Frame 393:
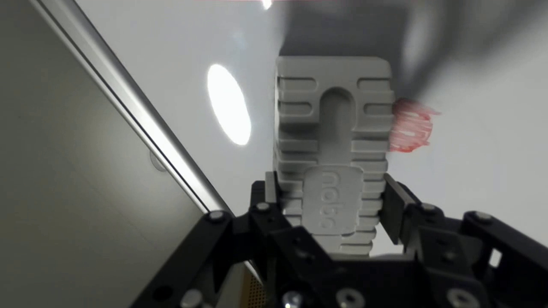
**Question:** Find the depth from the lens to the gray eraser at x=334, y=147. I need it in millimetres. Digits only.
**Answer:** 145

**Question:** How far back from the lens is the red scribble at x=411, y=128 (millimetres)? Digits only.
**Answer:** 192

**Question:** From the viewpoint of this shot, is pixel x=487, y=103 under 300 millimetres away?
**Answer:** Yep

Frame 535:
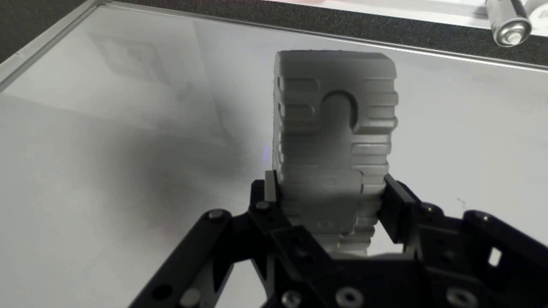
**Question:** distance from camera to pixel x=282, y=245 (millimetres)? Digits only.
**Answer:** 93

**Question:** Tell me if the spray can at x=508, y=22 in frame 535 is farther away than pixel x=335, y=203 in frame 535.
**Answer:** Yep

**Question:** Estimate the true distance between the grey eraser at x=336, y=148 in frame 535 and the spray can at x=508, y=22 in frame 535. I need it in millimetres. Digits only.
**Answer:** 763

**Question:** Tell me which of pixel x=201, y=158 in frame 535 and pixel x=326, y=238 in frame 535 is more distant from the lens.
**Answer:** pixel x=201, y=158 in frame 535

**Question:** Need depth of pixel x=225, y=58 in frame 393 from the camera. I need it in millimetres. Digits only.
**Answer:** 175

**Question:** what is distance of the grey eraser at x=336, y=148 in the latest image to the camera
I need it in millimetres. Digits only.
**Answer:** 143

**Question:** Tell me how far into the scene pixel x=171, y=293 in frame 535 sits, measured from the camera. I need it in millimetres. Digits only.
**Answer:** 81

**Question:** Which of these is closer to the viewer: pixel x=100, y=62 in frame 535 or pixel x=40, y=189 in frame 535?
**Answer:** pixel x=40, y=189 in frame 535

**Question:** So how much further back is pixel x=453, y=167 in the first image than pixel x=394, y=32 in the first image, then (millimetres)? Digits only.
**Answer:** 51

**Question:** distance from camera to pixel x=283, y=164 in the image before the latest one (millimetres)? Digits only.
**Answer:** 145

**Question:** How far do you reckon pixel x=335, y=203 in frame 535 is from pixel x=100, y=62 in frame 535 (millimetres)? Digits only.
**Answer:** 713

